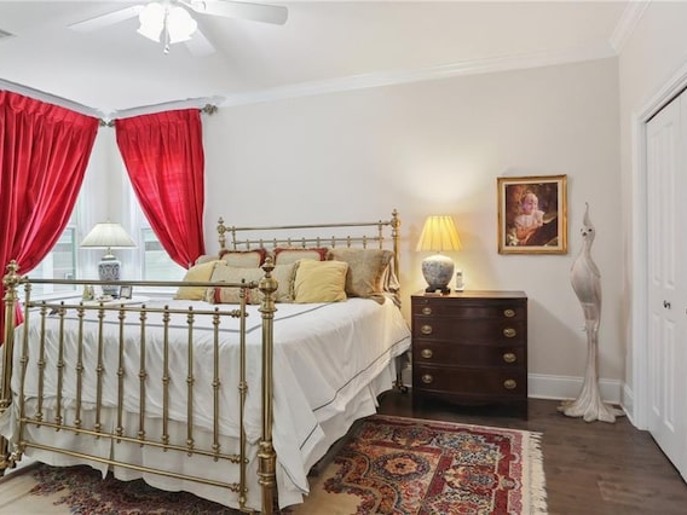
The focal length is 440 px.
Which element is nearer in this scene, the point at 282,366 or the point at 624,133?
the point at 282,366

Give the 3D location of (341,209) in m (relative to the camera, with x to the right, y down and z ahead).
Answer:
(-0.02, -0.46, 4.18)

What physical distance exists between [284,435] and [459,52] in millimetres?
3182

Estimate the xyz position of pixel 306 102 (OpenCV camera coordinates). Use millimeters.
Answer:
(-362, -1533, 4318)

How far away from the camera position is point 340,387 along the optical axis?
92.4 inches

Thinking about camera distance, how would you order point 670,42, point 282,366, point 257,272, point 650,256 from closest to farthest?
point 282,366 → point 670,42 → point 650,256 → point 257,272

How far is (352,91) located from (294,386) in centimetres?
310

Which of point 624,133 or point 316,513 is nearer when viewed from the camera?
point 316,513

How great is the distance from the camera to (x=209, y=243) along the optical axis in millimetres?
4709

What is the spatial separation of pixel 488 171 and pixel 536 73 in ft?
2.88

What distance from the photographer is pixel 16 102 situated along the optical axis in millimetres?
4124

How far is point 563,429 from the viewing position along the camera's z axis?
9.57 feet

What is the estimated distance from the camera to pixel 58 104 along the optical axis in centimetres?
460

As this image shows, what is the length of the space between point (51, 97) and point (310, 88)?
2.66m

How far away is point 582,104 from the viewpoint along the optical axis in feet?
11.4

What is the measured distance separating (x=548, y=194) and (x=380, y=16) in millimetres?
1911

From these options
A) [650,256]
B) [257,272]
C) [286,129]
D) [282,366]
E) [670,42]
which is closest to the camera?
[282,366]

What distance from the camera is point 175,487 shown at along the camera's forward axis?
79.8 inches

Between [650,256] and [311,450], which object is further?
[650,256]

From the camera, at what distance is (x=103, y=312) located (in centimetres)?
233

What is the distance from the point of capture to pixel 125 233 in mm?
4287

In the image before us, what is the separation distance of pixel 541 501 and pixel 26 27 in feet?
14.3

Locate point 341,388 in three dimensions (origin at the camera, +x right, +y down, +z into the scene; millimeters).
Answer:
(-9, 709, 2362)
